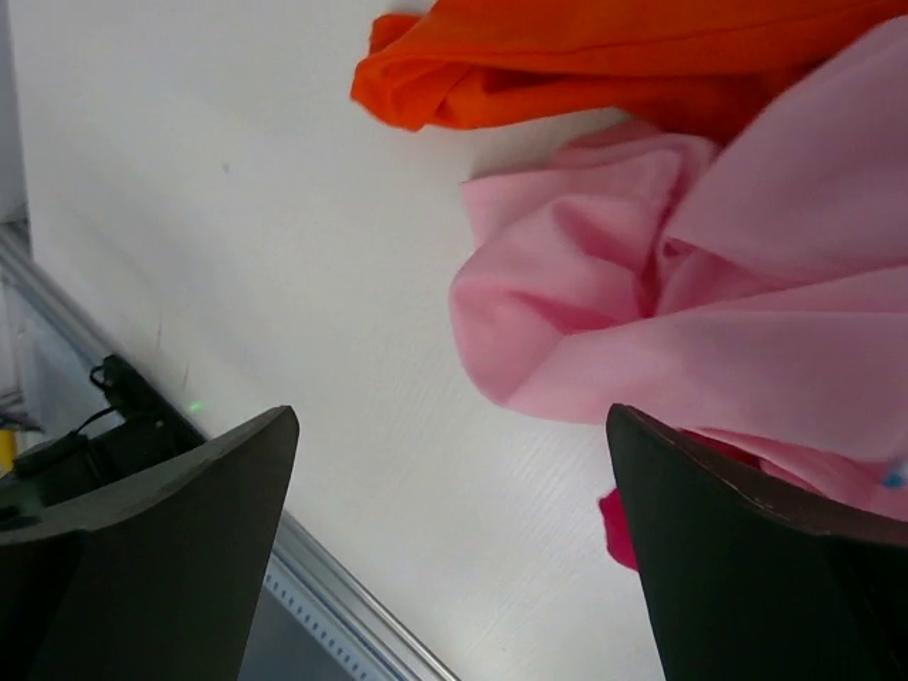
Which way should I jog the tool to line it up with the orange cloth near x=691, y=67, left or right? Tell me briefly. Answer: Measured against the claw, the orange cloth lies right.
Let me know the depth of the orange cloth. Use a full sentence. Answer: Looking through the camera, the orange cloth is about 16.9 centimeters away.
